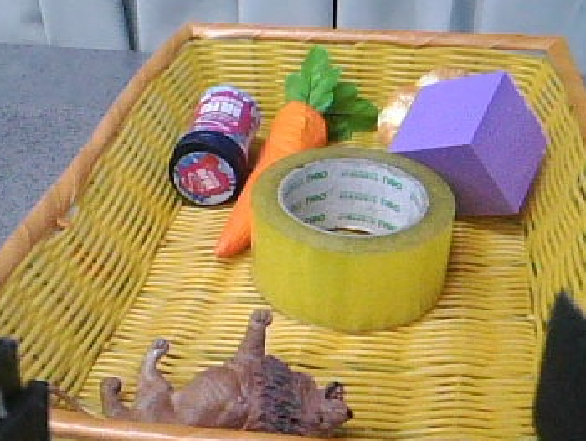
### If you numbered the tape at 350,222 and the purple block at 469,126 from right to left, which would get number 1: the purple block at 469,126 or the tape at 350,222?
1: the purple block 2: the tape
1: the purple block

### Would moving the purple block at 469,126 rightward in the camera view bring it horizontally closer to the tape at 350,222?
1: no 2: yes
1: no

